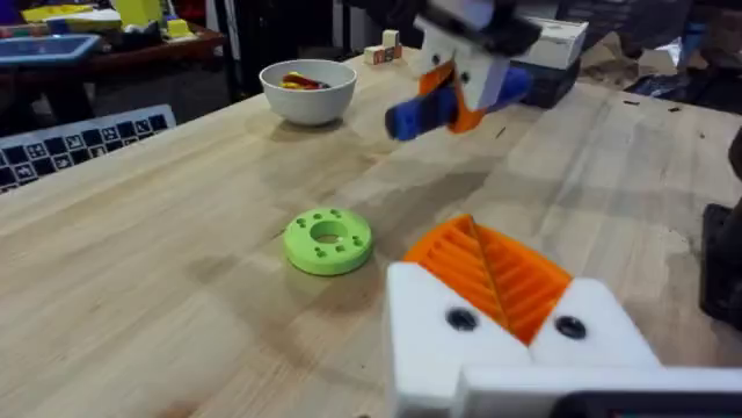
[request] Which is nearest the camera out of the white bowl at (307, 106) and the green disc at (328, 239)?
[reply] The green disc.
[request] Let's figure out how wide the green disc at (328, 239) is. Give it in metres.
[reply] 0.086 metres.
